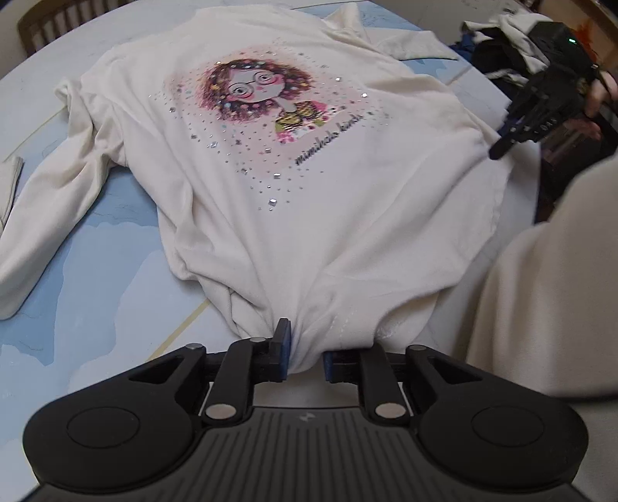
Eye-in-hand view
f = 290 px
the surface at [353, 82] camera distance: 0.263 m.
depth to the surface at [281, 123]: 0.223 m.
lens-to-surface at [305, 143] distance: 0.219 m.
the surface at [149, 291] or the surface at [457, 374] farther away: The surface at [149, 291].
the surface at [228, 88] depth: 0.229 m.
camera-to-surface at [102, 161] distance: 0.172 m.
